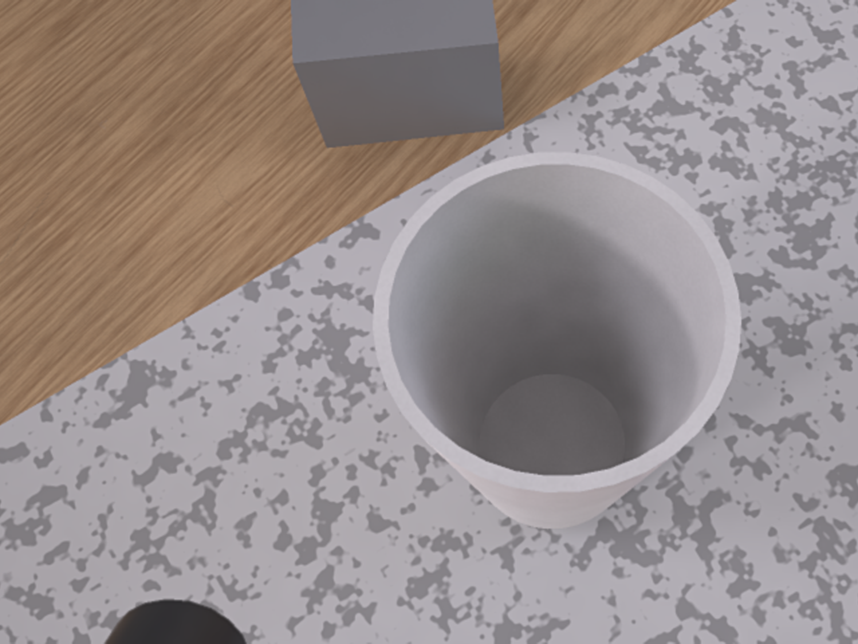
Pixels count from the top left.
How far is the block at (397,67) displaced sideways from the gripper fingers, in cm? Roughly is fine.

Roughly 5 centimetres left for the block at (397,67).

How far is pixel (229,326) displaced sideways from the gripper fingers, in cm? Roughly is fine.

Roughly 11 centimetres left for pixel (229,326).

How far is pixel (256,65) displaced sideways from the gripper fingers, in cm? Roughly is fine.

Roughly 11 centimetres left for pixel (256,65).

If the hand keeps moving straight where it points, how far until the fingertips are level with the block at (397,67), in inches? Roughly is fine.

9 inches along the approach axis.

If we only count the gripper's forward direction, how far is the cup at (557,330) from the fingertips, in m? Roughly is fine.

Roughly 0.17 metres ahead of the tips.

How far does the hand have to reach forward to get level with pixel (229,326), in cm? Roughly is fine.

20 centimetres more.

